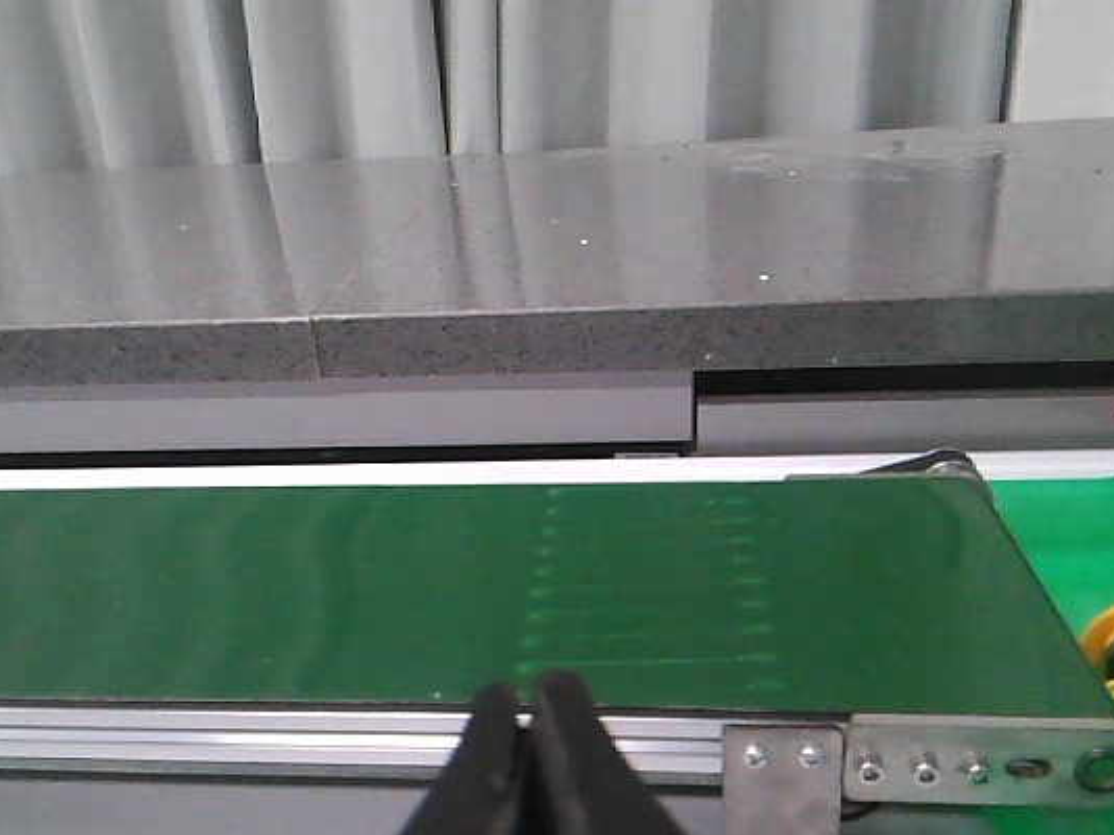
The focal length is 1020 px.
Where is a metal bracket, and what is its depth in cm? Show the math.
Position in the image: (783, 767)
Edges: (724, 815), (839, 815)
Size in pixels = 839 - 724 = 115 px
Real size ≈ 3.3 cm
Distance = focal length * real size / size in pixels = 1020 * 3.3 / 115 = 29.3 cm
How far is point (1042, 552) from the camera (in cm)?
46.9
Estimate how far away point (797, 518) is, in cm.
38.7
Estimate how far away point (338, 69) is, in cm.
102.6
